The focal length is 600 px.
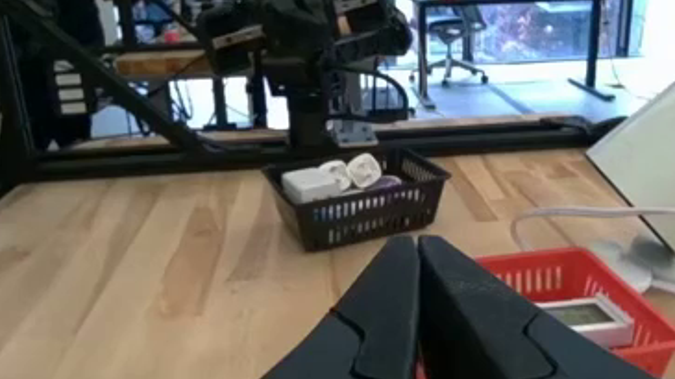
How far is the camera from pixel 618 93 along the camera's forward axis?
3520 millimetres

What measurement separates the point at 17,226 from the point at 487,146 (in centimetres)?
54.7

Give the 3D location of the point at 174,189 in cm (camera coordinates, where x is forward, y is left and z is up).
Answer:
(71.2, 18.9, 0.1)

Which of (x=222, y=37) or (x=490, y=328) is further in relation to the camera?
(x=222, y=37)

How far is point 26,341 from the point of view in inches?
17.22

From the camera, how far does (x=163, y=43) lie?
1.84m

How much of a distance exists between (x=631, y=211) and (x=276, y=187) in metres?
0.30

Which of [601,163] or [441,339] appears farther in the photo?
[601,163]

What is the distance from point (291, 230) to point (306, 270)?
0.08 m

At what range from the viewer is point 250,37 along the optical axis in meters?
0.57

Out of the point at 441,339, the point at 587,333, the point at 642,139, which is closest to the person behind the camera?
the point at 441,339

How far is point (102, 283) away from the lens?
50.8 centimetres

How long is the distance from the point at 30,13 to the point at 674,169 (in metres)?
0.68

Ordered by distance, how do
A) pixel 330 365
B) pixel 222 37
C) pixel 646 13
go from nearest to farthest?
pixel 330 365 → pixel 222 37 → pixel 646 13

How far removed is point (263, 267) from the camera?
520 mm

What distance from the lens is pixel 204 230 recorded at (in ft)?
1.97

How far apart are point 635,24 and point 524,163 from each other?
3.73 meters

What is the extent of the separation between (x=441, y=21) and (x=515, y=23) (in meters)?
0.49

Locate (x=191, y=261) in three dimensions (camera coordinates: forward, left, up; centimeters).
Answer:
(53.9, 12.8, -6.3)

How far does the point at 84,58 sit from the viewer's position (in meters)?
0.72

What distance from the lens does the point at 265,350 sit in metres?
0.41

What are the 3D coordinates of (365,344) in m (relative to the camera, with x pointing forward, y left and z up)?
(0.067, -0.003, -0.017)

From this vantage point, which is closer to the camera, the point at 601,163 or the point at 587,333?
the point at 587,333
